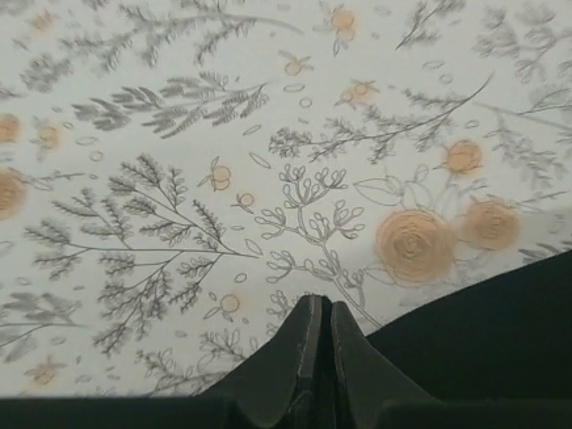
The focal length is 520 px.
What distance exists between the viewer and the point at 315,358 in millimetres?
97

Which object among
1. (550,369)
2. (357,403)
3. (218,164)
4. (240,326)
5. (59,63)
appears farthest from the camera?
(59,63)

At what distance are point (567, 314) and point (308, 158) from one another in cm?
14.8

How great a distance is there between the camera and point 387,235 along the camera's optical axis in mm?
258

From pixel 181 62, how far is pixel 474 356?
0.222 meters

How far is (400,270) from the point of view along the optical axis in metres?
0.252

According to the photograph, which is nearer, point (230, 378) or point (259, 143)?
point (230, 378)

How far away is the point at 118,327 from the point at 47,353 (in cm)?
3.6

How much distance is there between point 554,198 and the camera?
25.6 cm

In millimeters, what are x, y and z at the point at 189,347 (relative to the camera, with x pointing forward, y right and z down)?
(250, -46, 64)

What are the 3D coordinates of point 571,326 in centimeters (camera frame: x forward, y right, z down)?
(21.6, 12.7, 4.9)

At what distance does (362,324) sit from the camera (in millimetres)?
245

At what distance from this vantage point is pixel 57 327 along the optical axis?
26.0 cm

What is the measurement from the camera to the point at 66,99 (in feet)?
0.989

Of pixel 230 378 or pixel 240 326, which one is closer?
pixel 230 378

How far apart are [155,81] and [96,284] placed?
0.382ft

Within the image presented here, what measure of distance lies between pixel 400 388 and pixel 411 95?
0.750 ft

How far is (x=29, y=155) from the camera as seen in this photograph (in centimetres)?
29.2

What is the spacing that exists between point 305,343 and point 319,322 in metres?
0.016

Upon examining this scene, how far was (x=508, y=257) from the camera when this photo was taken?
0.815 feet

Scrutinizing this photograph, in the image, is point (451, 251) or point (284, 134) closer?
point (451, 251)

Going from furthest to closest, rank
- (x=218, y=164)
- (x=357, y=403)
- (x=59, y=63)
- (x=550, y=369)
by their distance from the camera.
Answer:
1. (x=59, y=63)
2. (x=218, y=164)
3. (x=550, y=369)
4. (x=357, y=403)

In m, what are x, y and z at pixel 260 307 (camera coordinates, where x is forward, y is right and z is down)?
(0.253, -0.012, 0.046)
